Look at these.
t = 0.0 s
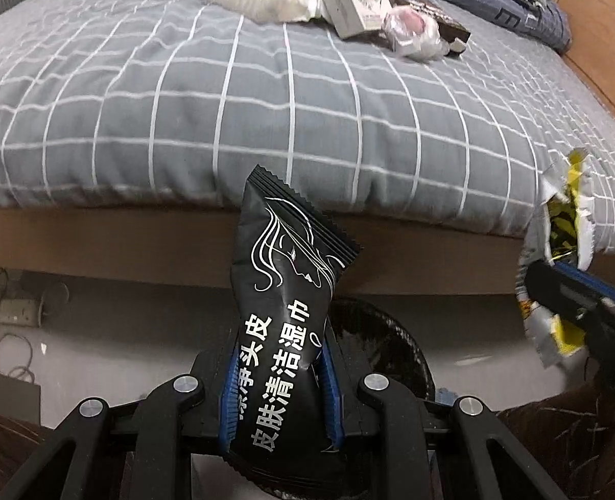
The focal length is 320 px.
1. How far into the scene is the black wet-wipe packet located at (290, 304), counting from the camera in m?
approximately 0.100 m
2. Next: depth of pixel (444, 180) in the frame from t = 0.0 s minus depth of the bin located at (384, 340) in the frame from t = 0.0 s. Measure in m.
approximately -0.210 m
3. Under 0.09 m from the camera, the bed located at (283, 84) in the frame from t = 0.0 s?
no
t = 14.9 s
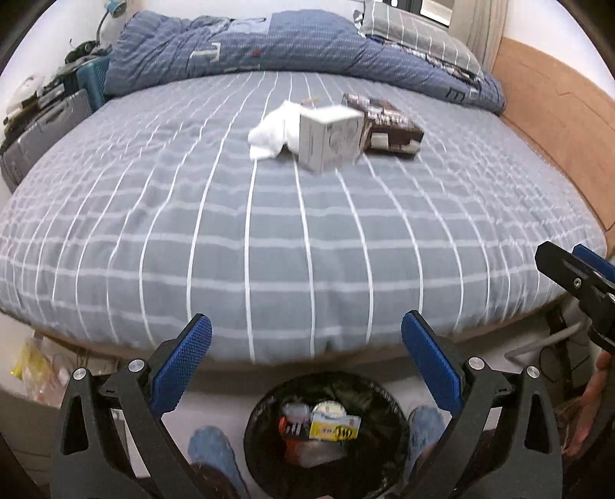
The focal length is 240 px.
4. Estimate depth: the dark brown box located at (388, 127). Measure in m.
approximately 0.279 m
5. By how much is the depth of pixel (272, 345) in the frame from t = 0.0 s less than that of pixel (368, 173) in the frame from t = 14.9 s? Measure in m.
0.184 m
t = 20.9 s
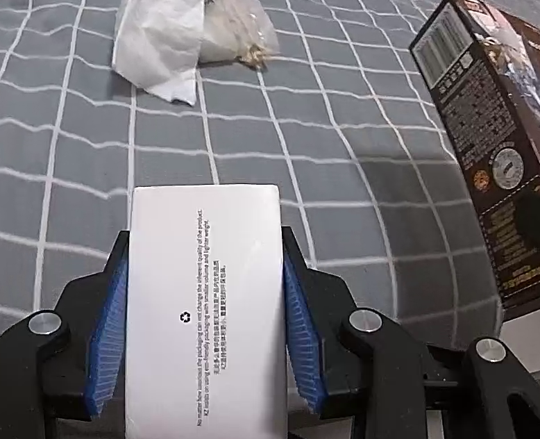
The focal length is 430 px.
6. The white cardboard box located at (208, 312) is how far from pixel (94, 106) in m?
approximately 0.201 m
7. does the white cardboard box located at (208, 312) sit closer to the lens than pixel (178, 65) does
yes
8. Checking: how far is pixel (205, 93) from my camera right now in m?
approximately 0.295 m
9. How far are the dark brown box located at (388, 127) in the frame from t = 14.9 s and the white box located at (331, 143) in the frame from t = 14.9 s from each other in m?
approximately 0.105 m
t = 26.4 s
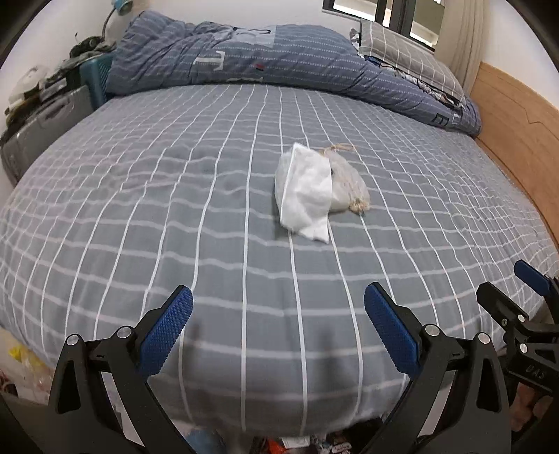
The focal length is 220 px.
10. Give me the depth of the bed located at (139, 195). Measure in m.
approximately 0.240 m
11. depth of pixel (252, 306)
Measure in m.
approximately 0.167 m
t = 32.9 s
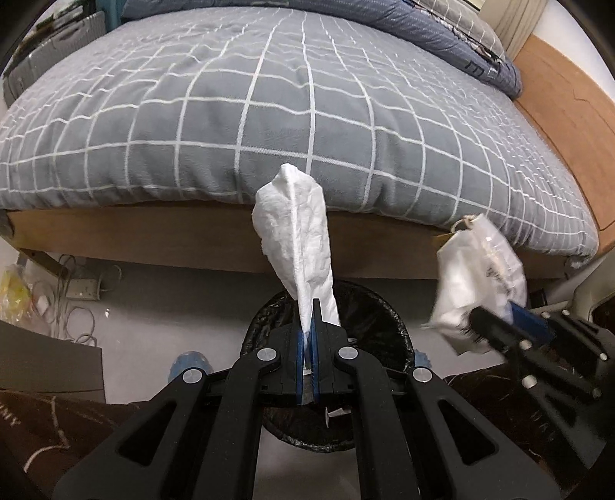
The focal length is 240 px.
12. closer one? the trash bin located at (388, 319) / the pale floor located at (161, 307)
the trash bin
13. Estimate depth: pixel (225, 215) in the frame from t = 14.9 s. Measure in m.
approximately 0.204 m
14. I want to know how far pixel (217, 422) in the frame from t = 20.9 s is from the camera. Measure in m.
approximately 0.094 m
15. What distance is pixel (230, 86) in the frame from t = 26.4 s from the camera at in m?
approximately 0.693 m
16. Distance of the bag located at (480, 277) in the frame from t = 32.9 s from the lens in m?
approximately 0.129 m
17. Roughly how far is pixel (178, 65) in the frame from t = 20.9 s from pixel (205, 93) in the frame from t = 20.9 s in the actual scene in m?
approximately 0.028 m
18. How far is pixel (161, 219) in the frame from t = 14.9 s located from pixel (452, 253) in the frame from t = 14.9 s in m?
approximately 0.282 m
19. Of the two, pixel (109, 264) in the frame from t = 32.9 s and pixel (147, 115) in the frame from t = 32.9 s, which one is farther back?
pixel (109, 264) in the frame from t = 32.9 s
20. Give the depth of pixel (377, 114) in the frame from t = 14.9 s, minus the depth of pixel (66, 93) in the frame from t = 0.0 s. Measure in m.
0.125 m
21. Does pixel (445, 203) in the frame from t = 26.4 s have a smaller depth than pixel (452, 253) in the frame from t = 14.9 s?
no
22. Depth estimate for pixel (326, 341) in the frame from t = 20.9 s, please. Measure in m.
approximately 0.083 m
